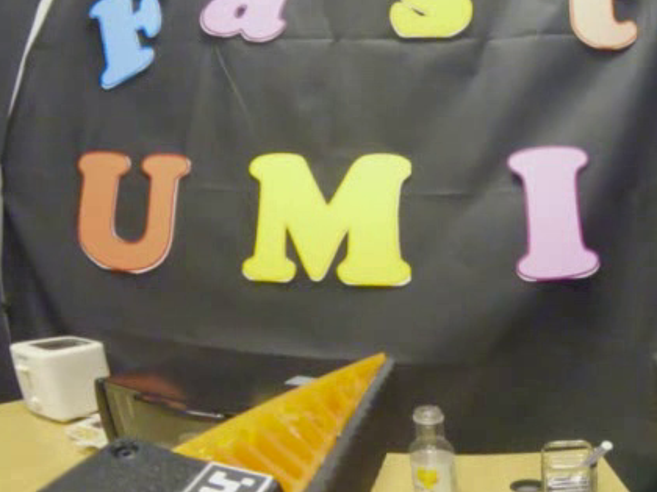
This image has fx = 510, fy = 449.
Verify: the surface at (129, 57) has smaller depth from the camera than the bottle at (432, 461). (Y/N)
N.

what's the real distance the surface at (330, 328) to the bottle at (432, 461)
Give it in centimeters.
45.9 cm.

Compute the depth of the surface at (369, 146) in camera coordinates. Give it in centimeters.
107.0 cm.

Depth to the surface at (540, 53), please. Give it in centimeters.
97.5 cm.

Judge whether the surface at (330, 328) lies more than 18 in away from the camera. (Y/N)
Y.

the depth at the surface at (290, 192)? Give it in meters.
1.095 m.

